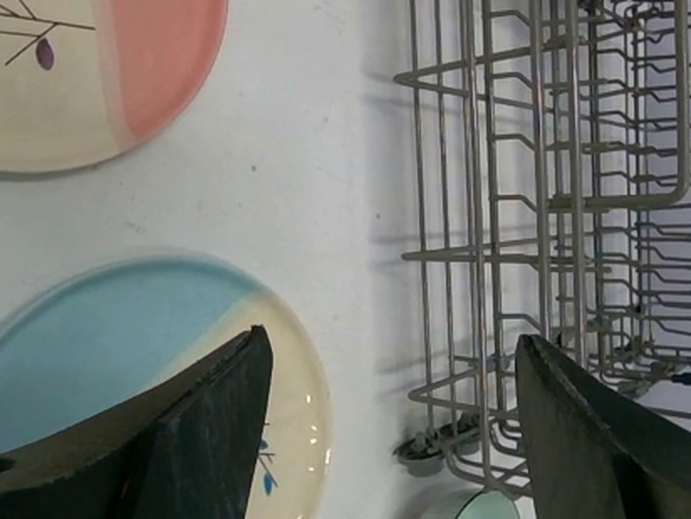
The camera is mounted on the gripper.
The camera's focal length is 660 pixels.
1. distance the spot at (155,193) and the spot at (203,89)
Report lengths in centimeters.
6.1cm
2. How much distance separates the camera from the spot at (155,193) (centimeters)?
32.5cm
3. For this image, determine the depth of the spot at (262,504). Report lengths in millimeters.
363mm
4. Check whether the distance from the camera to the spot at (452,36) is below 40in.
Yes
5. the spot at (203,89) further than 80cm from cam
No
